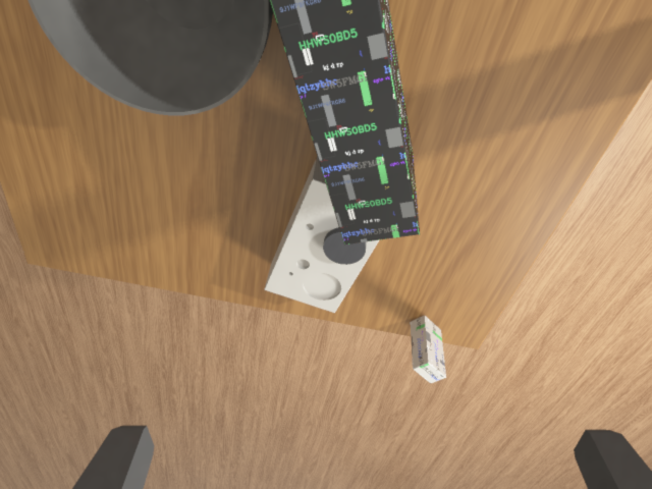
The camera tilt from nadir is 41 deg.
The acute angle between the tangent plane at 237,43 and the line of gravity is 38 deg.
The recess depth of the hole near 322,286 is 0.3 cm.
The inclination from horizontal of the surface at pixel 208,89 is 77 deg.
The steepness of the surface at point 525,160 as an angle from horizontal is 0 deg.
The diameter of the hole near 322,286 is 4.0 cm.
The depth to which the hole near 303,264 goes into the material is 0.4 cm.
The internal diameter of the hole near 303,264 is 1.3 cm.
